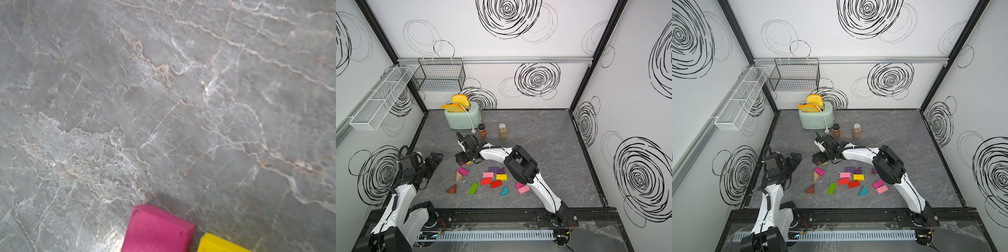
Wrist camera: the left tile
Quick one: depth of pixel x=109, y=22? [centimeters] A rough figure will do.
Pixel x=109, y=22 sits about 15 cm away.

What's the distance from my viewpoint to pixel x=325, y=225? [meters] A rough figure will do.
0.09 m, roughly.

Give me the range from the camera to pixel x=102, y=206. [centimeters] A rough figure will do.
About 13 cm from the camera.

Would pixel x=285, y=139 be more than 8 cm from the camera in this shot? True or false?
True.

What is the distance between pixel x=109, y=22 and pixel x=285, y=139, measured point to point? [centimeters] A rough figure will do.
I get 12 cm.

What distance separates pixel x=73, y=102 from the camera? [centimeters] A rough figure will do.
It's about 15 cm away.

